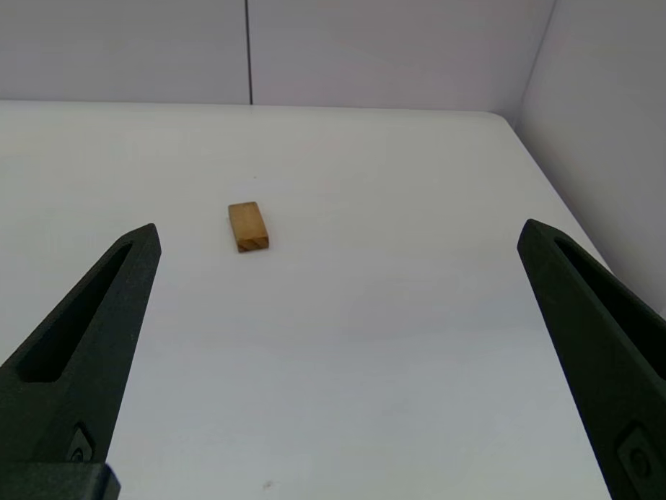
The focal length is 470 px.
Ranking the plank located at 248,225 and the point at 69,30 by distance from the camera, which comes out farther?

the point at 69,30

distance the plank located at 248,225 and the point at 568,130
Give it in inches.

15.6 inches

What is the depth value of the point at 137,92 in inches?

25.6 inches

